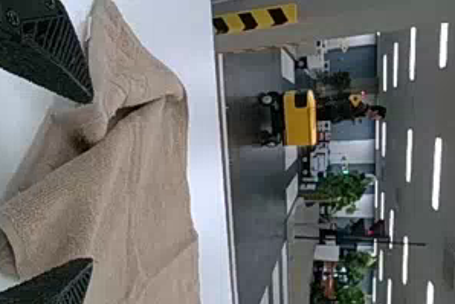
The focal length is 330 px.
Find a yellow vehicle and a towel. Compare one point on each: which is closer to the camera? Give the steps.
Yellow vehicle: pixel (292, 106), depth ≈ 449.0 cm
Towel: pixel (96, 205), depth ≈ 30.1 cm
Depths: 30.1 < 449.0
Closer to the camera: towel
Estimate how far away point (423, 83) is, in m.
6.736
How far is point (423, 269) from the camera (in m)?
6.702
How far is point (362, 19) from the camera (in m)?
2.116
